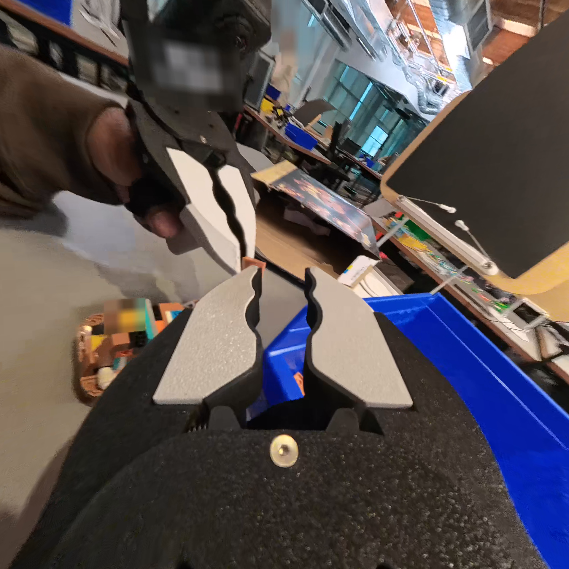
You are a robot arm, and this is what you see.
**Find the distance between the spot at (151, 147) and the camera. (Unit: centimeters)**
Approx. 14.7 cm

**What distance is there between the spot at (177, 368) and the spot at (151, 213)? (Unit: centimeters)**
Approx. 13.4 cm

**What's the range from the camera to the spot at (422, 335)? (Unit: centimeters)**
Approx. 36.0 cm

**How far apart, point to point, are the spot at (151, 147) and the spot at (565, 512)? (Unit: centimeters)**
Approx. 40.3 cm

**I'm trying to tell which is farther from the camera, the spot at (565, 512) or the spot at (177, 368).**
The spot at (565, 512)

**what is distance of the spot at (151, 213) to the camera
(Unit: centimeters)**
Approx. 16.5 cm

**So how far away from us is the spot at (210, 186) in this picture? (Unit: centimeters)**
Approx. 17.1 cm

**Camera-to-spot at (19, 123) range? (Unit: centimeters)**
Approx. 17.2 cm

